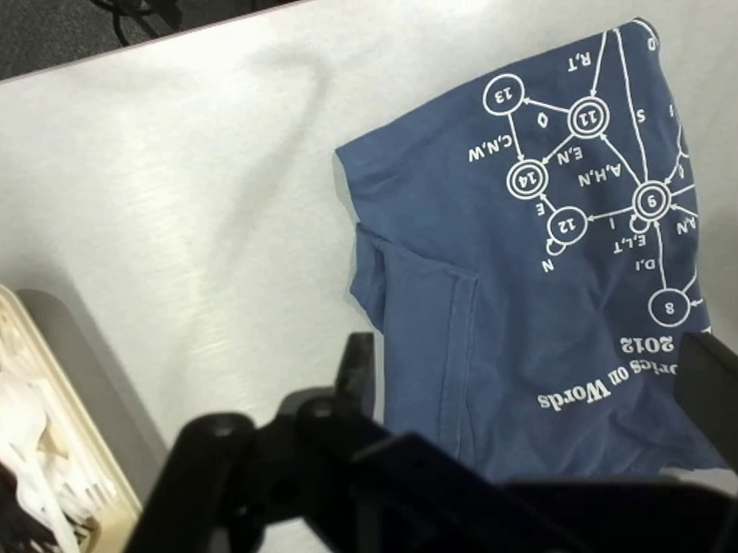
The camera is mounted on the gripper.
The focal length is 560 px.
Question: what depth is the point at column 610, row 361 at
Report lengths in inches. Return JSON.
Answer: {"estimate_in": 15.9}

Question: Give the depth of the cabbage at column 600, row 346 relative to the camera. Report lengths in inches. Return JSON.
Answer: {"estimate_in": null}

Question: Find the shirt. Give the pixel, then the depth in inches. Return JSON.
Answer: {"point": [527, 300], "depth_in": 15.5}

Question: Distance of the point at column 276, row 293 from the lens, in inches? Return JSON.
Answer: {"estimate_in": 16.4}

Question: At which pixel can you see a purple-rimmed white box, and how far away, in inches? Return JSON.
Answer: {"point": null, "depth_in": null}

